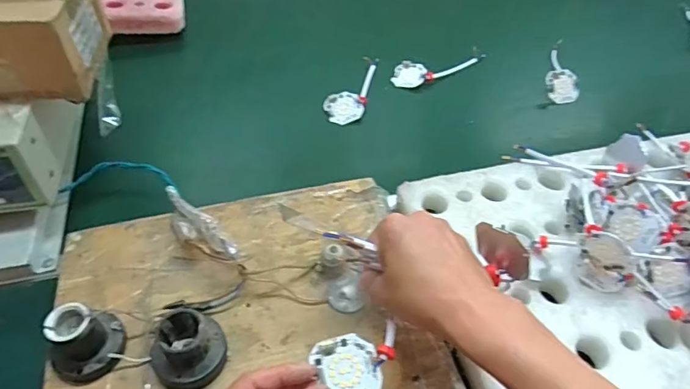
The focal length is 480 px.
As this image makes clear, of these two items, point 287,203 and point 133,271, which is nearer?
point 133,271

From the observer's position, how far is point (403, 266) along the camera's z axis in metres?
0.34

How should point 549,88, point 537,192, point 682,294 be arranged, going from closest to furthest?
point 682,294, point 537,192, point 549,88

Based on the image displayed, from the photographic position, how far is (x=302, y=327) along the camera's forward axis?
0.43 m

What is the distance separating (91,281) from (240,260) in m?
0.14

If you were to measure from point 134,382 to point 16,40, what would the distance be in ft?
1.00

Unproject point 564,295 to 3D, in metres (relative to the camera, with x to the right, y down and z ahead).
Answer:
(0.207, 0.095, 0.454)

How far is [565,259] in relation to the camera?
1.498ft

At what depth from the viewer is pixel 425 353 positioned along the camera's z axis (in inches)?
16.39

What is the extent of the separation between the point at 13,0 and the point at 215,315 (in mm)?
334

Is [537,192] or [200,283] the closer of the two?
[200,283]

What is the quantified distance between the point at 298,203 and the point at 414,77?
0.31 metres

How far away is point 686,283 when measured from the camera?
43.8cm

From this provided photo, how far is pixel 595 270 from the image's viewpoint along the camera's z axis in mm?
445

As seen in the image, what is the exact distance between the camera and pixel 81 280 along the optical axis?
0.45 meters

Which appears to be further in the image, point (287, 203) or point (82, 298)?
point (287, 203)

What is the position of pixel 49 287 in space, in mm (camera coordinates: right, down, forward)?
(-276, 87, 451)

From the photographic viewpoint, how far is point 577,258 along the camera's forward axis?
454mm

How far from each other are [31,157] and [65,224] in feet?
0.31

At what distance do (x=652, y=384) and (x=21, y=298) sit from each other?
55.1 cm

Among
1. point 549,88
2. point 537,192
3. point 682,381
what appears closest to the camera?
point 682,381

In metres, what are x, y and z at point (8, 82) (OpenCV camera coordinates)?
(-0.316, -0.105, 0.452)

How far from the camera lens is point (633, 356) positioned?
405mm
